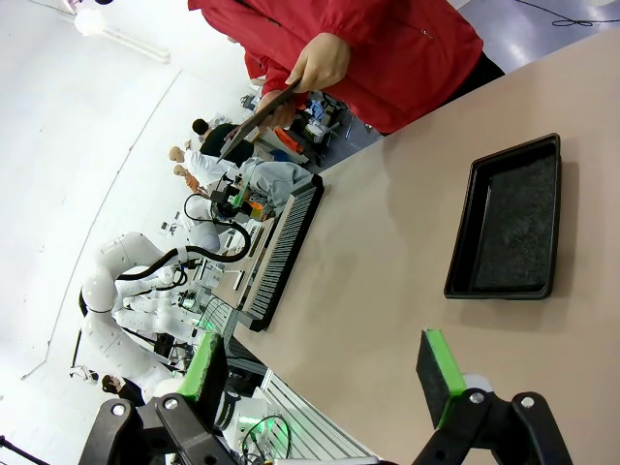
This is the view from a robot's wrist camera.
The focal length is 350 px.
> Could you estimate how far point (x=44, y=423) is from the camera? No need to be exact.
102 inches from the camera.
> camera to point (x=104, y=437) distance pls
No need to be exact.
Close to 3 inches.
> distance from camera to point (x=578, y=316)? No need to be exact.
I'd say 10 inches.
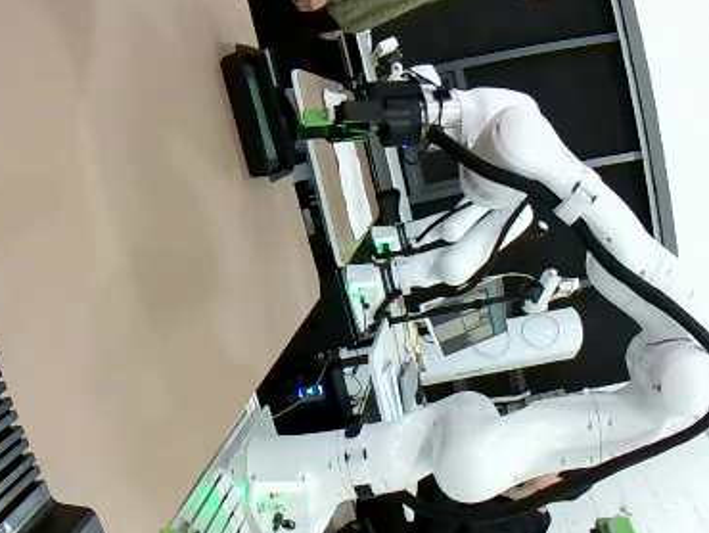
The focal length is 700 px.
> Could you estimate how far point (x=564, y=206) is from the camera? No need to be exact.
35 inches from the camera.
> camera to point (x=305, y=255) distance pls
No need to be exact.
Close to 44 inches.
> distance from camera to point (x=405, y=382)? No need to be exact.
I'd say 103 inches.
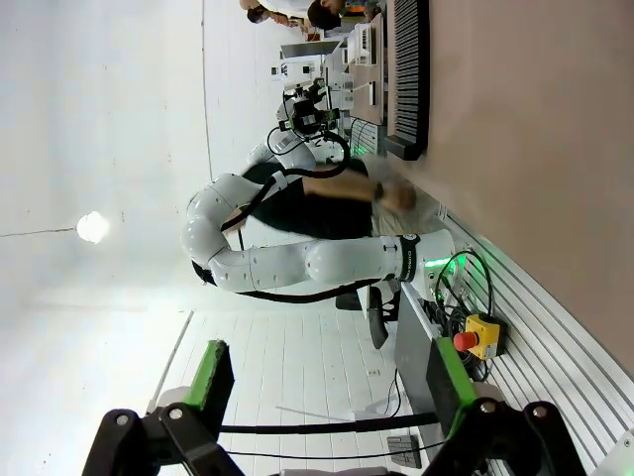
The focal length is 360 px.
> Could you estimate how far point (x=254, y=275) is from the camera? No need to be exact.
35 inches from the camera.
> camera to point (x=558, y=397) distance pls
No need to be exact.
Close to 18 inches.
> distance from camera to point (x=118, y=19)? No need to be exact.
I'd say 158 inches.
